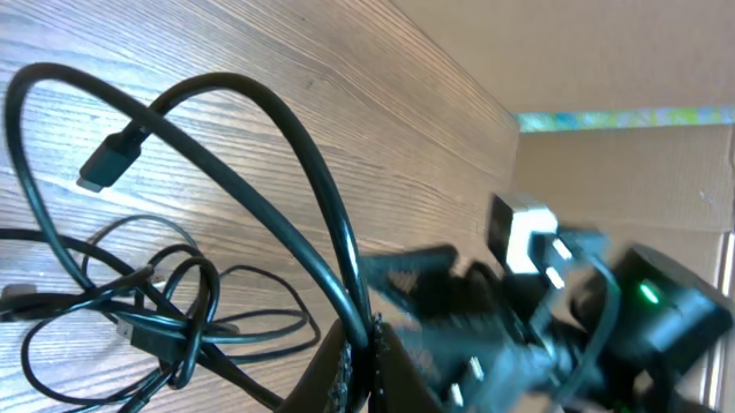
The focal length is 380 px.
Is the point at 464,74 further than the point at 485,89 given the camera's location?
No

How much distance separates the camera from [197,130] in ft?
1.317

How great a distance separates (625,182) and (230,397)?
2.850 ft

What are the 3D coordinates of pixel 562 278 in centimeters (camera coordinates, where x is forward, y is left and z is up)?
(22.5, -11.8, -4.3)

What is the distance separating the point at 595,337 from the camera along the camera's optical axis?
9.60 inches

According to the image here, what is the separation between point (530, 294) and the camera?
233mm

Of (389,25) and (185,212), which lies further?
(389,25)

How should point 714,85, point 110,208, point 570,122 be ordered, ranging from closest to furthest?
1. point 110,208
2. point 714,85
3. point 570,122

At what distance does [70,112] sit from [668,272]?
47.0cm

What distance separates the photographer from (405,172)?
0.664 meters

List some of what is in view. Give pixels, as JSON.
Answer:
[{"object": "knot", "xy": [159, 328]}]

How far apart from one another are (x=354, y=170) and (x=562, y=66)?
44.4cm

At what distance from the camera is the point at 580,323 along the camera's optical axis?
0.827 feet

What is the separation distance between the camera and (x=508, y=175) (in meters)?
0.970

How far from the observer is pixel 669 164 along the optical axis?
30.35 inches

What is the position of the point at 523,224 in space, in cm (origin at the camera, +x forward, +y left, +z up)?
(21.8, -9.1, -1.0)

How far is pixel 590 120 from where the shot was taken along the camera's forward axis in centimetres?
88.4

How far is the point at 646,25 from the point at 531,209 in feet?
1.666
